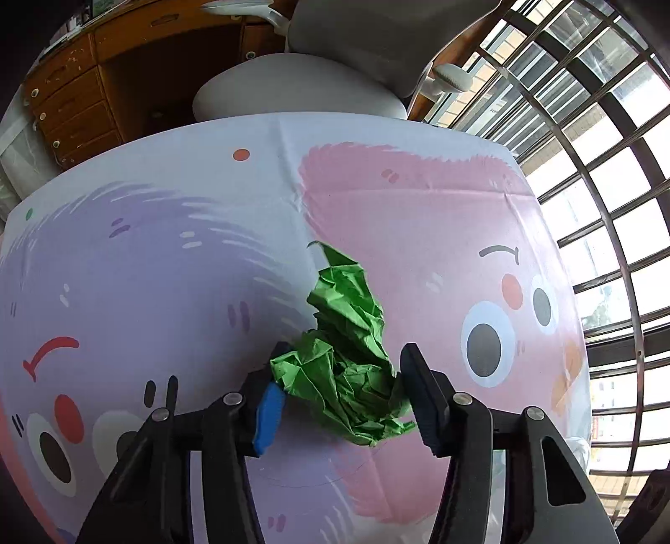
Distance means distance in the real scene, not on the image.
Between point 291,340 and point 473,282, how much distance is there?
0.399ft

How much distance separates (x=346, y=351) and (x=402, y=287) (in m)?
0.06

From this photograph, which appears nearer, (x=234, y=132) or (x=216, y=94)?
(x=234, y=132)

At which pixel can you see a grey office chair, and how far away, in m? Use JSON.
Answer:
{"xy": [302, 80], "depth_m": 0.448}

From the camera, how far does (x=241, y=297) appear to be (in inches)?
4.47

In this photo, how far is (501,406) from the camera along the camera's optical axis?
0.14 m

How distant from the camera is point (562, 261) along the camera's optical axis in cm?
21.4

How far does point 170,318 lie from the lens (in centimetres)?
10.0

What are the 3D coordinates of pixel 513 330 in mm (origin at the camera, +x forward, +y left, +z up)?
(158, -123, -32)

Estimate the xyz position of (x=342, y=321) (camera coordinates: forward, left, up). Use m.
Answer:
(0.093, 0.001, -0.013)

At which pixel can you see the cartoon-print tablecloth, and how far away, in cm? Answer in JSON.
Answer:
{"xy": [168, 272], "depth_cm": 10.5}

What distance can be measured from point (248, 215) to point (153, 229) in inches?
2.18

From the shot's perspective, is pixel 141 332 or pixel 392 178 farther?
pixel 392 178

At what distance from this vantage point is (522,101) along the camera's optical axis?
417 mm

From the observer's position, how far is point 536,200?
23.1 cm

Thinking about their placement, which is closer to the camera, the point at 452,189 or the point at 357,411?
the point at 357,411

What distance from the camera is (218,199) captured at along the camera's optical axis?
0.402ft

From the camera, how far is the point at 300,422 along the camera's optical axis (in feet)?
0.34

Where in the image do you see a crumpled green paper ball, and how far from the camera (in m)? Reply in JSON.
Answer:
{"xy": [348, 364], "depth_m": 0.094}

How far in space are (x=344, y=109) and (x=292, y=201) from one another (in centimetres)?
46.5

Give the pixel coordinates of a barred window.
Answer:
[607, 168]
